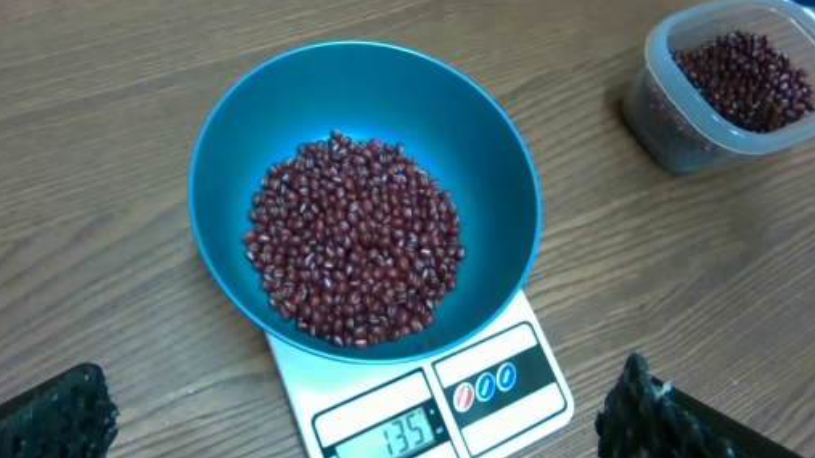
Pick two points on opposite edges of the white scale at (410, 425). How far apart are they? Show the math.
Physical size ≈ 15.5 cm
Edge pixels: (298, 425), (563, 378)
Apparent size = √((563 − 298)² + (425 − 378)²) = 269 px
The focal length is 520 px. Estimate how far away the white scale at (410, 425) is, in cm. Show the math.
Distance from the camera = focal length × physical size / apparent size = 520 × 15.5 / 269 = 30.0 cm
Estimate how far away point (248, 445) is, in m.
0.282
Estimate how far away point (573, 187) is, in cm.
38.5
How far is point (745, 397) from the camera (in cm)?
33.6
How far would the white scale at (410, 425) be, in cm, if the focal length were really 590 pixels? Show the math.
Distance from the camera = focal length × physical size / apparent size = 590 × 15.5 / 269 = 34.0 cm
